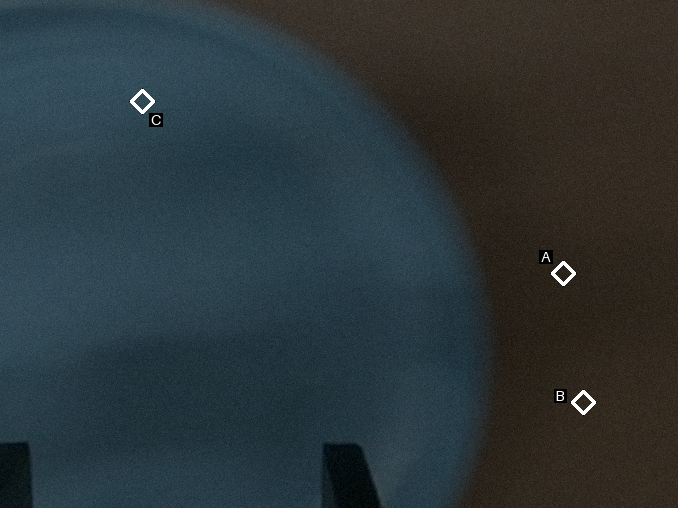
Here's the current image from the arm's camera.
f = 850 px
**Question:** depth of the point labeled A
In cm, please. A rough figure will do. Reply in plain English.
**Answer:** Roughly 25 cm.

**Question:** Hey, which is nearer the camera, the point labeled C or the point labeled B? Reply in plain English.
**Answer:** It looks like the point labeled C is nearer.

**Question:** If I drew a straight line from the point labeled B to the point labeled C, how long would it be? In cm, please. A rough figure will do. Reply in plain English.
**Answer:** It's about 15 cm.

